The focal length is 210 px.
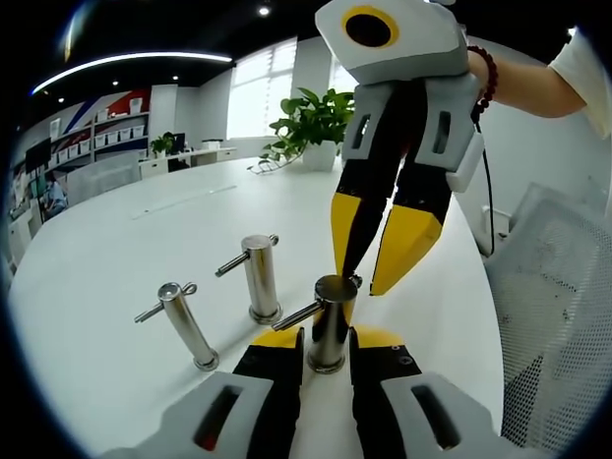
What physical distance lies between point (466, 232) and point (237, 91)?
4.435m

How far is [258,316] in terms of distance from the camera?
0.144 m

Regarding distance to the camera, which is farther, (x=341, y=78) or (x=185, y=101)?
(x=185, y=101)

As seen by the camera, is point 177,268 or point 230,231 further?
point 230,231

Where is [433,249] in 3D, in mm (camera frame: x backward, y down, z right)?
(-260, 27, 183)

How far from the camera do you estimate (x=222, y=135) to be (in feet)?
12.773

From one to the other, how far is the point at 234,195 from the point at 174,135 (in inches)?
137.35

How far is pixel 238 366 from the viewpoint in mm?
64

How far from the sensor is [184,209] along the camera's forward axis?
363 millimetres

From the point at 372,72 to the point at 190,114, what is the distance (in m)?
5.823

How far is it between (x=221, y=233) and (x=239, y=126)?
4.013m

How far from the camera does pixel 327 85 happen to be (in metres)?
2.265

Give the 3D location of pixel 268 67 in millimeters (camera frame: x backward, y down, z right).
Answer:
(-2792, -2829, -727)

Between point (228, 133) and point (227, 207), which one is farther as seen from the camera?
point (228, 133)

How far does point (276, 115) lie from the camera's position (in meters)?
2.988

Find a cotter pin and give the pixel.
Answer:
[291,315]

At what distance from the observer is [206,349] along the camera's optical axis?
3.92 inches

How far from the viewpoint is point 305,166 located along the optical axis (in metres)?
0.915
